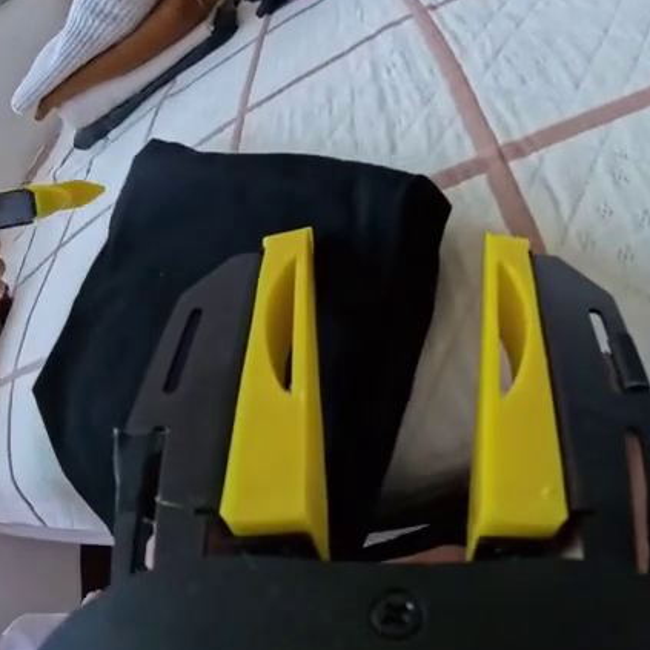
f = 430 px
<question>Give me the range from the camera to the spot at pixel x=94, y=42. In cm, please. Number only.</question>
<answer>51.5</answer>
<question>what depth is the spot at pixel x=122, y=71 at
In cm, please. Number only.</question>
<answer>56.6</answer>
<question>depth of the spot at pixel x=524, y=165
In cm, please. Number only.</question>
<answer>18.5</answer>
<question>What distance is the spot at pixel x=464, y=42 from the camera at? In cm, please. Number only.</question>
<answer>24.4</answer>
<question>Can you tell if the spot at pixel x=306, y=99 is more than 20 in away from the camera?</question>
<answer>no</answer>
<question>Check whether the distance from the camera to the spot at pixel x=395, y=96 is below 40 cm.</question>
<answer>yes</answer>
